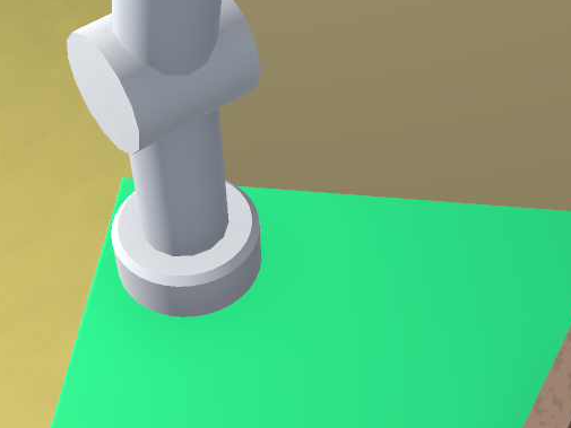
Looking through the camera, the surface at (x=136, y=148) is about 51.2cm away.
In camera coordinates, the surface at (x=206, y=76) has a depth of 50.6cm.
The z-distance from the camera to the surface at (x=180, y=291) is 59.3cm.
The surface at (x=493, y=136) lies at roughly 105.5cm from the camera.
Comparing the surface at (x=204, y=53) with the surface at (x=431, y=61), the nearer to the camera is the surface at (x=204, y=53).
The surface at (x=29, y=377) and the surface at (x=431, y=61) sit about 75.7cm from each other.
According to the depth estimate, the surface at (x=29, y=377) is 148.7cm from the camera.
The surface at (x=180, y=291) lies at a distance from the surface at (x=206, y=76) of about 13.5cm.
